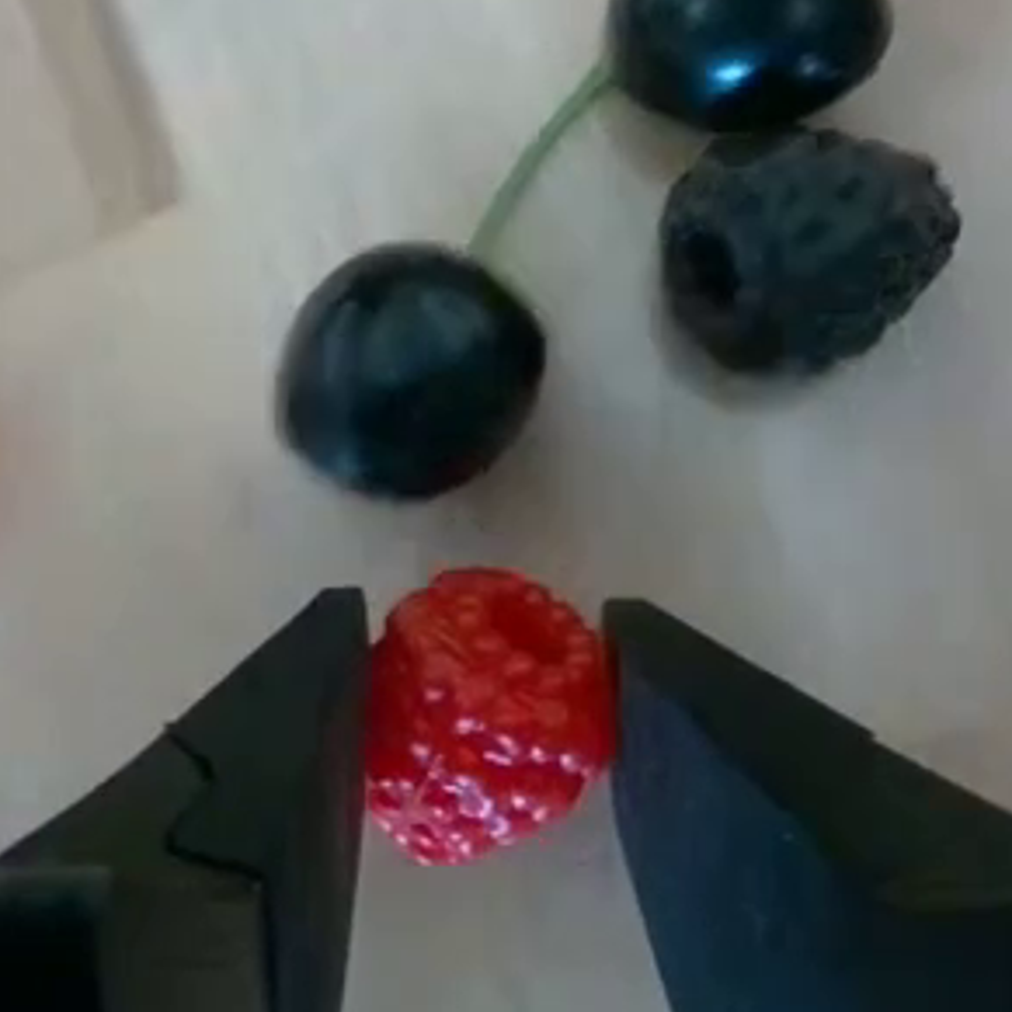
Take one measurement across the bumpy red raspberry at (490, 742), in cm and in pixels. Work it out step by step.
True size ~ 2.4 cm
Edges: (490, 568), (490, 850)
Apparent size = 850 - 568 = 282 px
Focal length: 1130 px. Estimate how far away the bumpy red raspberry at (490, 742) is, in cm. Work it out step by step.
Depth = focal length * true size / apparent size = 1130 * 2.4 / 282 = 9.6 cm
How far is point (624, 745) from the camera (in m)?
0.095
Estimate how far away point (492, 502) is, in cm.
11.5
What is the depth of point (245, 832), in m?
0.063
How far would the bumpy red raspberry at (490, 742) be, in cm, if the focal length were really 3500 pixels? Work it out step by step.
Depth = focal length * true size / apparent size = 3500 * 2.4 / 282 = 29.8 cm
